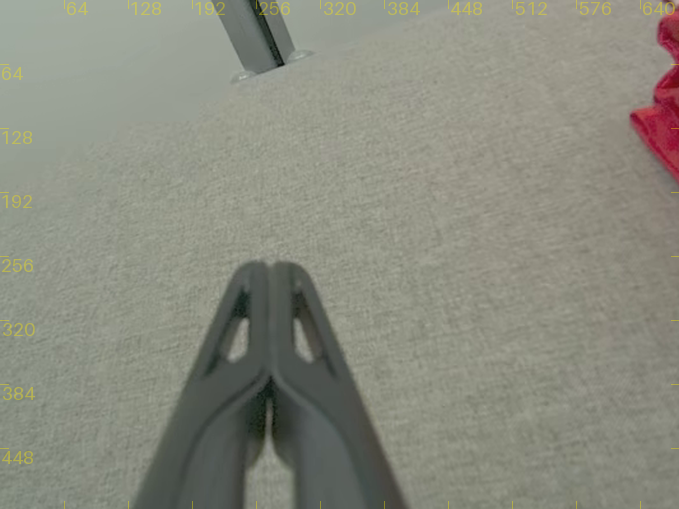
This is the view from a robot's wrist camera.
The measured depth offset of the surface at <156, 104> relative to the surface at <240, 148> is 393 mm.
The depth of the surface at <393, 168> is 278 mm.
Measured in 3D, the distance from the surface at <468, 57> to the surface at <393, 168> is 96 mm.
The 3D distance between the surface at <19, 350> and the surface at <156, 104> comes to 521 mm.
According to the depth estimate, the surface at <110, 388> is 234 mm from the camera.
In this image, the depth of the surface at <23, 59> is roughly 682 mm.
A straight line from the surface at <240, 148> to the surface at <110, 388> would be 156 mm long.
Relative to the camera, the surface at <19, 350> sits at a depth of 268 mm.
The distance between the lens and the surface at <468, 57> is 334 mm.
